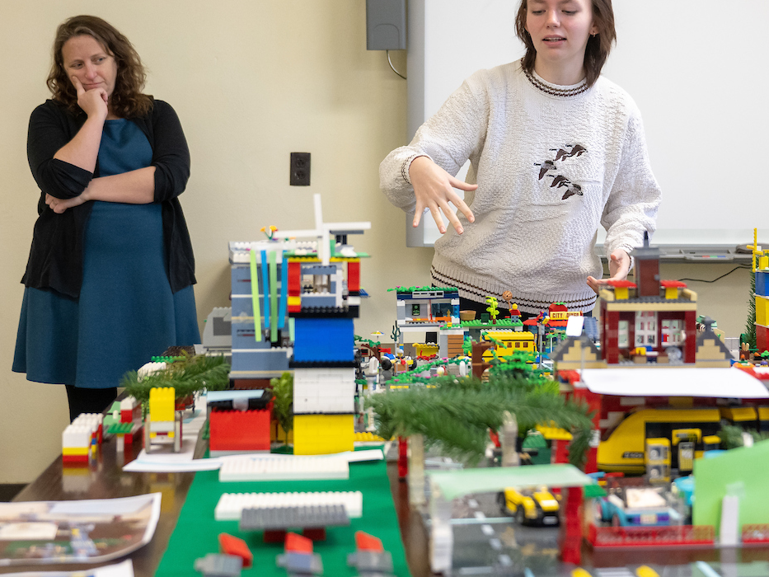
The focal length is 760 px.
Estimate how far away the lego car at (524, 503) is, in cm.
86.7
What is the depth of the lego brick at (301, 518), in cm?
83.1
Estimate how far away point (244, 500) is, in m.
0.88
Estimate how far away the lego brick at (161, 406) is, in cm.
111.2
